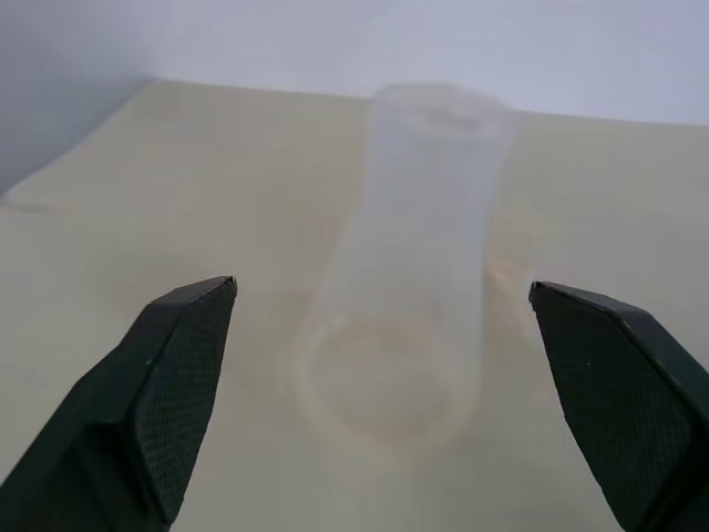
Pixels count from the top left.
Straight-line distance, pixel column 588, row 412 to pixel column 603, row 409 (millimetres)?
I get 5 millimetres.
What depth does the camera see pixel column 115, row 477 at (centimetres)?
Roughly 5.8 centimetres from the viewpoint.
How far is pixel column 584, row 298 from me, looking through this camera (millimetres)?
Somewhere near 81 millimetres.
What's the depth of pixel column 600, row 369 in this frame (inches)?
2.9 inches from the camera.
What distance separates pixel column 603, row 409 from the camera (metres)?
0.073 metres, roughly.
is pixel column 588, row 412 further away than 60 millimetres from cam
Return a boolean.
True
